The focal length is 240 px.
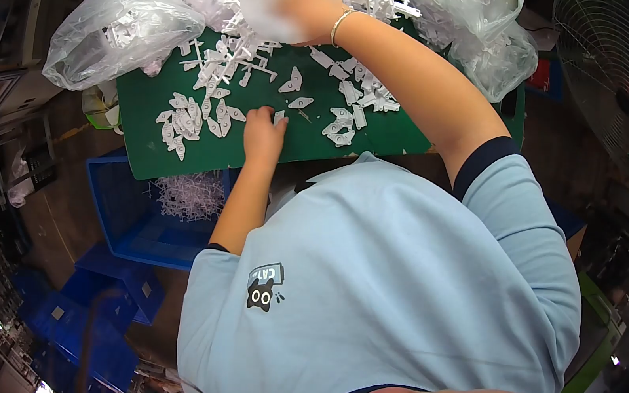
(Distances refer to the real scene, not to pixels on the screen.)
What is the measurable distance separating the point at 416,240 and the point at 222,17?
48.3cm

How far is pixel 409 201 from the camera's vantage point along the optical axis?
0.700ft

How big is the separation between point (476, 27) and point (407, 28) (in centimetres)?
20.3

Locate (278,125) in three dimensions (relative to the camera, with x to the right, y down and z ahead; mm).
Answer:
(-71, -141, 463)

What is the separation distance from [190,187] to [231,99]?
0.681 m

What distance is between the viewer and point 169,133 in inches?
19.64

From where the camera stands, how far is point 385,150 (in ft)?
1.834

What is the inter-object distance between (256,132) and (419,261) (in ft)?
1.179

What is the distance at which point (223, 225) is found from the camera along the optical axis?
40.0cm

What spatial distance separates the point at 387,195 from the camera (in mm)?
229

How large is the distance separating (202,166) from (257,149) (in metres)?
0.209

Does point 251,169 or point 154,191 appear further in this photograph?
point 154,191

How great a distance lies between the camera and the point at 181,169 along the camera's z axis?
1.780 feet

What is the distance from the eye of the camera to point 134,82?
0.441 metres

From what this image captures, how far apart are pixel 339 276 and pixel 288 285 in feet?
0.163

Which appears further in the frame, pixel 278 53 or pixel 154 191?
pixel 154 191

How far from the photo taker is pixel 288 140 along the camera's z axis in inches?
21.47

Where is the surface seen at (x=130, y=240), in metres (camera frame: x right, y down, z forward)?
(-1.027, 0.263, 1.063)

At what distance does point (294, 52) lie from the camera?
45.2 centimetres

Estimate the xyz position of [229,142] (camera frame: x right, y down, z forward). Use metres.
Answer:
(-0.195, -0.124, 0.528)
